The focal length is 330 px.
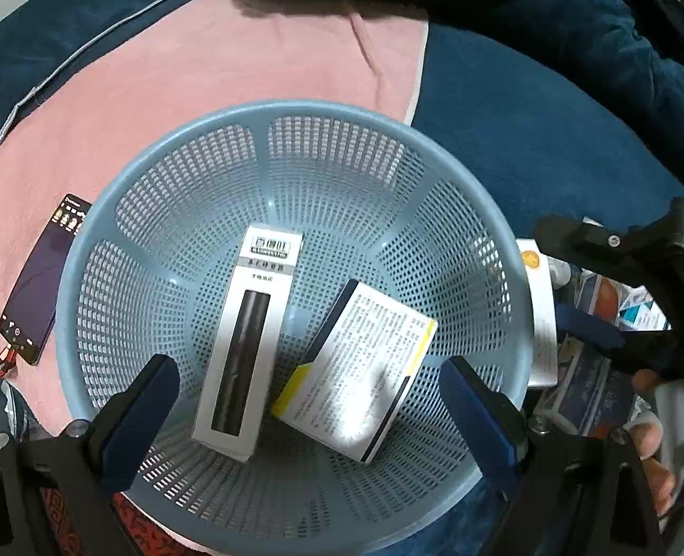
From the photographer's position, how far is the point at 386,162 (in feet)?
0.665

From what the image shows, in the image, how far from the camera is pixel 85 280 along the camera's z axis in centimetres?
13.6

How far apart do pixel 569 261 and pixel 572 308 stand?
4.14 inches

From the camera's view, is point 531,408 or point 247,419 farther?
point 531,408

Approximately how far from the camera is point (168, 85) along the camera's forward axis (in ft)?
0.944

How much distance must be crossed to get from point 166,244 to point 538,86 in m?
0.517

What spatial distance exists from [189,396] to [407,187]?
0.193m

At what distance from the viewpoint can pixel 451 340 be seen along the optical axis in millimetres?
195

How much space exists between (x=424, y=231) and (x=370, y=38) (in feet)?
1.050

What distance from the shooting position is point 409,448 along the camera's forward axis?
0.543ft

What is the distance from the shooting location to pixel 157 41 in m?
0.326

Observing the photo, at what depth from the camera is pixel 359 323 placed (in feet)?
0.631

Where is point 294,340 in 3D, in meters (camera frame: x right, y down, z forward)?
(-0.030, 0.040, 0.203)

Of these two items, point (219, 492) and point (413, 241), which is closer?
point (219, 492)

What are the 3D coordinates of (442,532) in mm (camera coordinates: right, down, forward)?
(73, 172, 164)

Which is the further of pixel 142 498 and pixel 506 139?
pixel 506 139

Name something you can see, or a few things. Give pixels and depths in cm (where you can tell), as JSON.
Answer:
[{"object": "dark window", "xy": [250, 344]}, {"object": "light blue perforated basket", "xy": [499, 254], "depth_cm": 16.7}, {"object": "pink towel", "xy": [208, 74], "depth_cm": 30.2}]

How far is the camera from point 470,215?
0.591ft
